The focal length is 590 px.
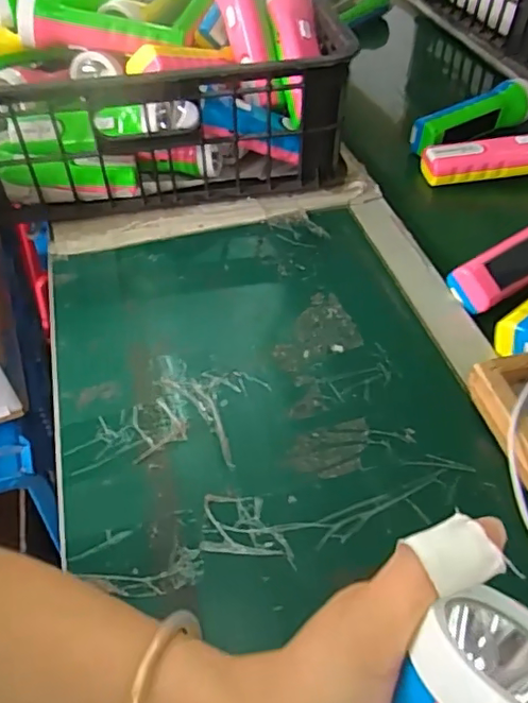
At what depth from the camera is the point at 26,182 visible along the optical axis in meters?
0.572

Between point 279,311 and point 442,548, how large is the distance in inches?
12.96

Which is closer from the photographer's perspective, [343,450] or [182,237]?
[343,450]

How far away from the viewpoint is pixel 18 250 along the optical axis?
98.1 centimetres

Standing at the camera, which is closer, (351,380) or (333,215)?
(351,380)

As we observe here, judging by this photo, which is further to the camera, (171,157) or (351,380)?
(171,157)

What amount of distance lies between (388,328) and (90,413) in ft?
0.795

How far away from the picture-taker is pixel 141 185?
587 millimetres

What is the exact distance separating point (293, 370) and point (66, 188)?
0.300 meters

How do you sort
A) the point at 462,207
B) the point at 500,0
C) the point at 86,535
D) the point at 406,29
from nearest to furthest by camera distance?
the point at 86,535, the point at 462,207, the point at 500,0, the point at 406,29

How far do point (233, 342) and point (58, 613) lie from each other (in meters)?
0.261

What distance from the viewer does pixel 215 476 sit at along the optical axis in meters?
0.402

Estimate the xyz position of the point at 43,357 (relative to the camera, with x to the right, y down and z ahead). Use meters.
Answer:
(-0.361, 0.009, 0.969)

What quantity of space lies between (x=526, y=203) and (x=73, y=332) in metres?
0.503

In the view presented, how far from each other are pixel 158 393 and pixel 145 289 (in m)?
0.120

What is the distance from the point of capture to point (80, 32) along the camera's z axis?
58.6 centimetres

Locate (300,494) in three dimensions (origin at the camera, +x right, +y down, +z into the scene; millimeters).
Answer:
(23, 93, 390)

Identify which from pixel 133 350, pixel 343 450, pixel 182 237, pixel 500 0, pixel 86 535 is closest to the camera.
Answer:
pixel 86 535

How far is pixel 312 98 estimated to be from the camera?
54.3cm

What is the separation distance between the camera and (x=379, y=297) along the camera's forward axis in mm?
510

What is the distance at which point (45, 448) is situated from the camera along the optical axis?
803 mm

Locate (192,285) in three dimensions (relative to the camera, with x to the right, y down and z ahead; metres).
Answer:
(-0.063, -0.059, 0.524)

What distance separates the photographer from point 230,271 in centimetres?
53.7
